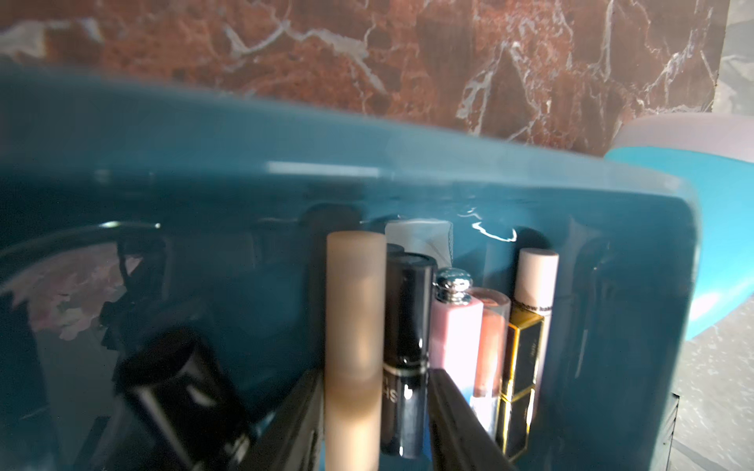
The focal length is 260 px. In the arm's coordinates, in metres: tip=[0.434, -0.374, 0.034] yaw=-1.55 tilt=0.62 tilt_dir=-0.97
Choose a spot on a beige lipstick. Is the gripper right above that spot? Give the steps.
Beige lipstick: pixel (355, 326)
Spot straight below the gripper: (375, 383)
Gap right in the image ≈ -0.009 m
Gap up in the image ≈ 0.024 m
Image right, in the arm's axes = (cos(yaw), sin(yaw)) = (cos(-1.55), sin(-1.55)) = (0.021, -1.000)
Image up, in the arm's axes = (-sin(yaw), cos(yaw)) = (1.000, 0.021)
Move = gap right · image right + gap up · image up = -0.009 · (0.021, -1.000) + 0.024 · (1.000, 0.021) = (0.024, 0.010) m
Goal = tip + move = (0.434, -0.374) + (0.024, 0.010) = (0.458, -0.364) m
Length of the move = √(0.024² + 0.010²) = 0.026 m
Lined up (within 0.02 m)? 0.026 ≥ 0.02, so no
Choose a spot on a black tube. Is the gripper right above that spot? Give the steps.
Black tube: pixel (408, 326)
Spot straight below the gripper: (375, 383)
Gap right in the image ≈ 0.013 m
Gap up in the image ≈ 0.019 m
Image right, in the arm's axes = (cos(yaw), sin(yaw)) = (cos(-1.55), sin(-1.55)) = (0.021, -1.000)
Image up, in the arm's axes = (-sin(yaw), cos(yaw)) = (1.000, 0.021)
Move = gap right · image right + gap up · image up = 0.013 · (0.021, -1.000) + 0.019 · (1.000, 0.021) = (0.019, -0.013) m
Goal = tip + move = (0.434, -0.374) + (0.019, -0.013) = (0.453, -0.387) m
Length of the move = √(0.019² + (-0.013)²) = 0.023 m
Lined up (within 0.02 m)? 0.023 ≥ 0.02, so no
